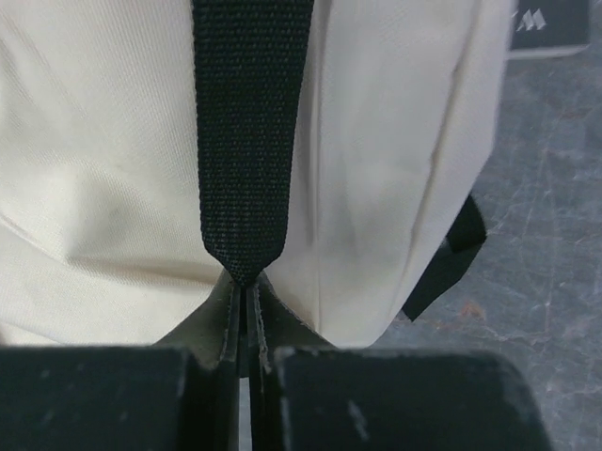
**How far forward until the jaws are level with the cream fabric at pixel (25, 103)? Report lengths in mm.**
30

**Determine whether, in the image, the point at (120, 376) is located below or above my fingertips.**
below

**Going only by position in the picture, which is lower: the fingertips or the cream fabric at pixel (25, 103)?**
the fingertips

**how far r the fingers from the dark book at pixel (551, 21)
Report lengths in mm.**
264

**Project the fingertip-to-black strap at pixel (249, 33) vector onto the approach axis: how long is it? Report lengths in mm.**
21

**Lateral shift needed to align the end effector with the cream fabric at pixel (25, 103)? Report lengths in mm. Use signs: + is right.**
-69

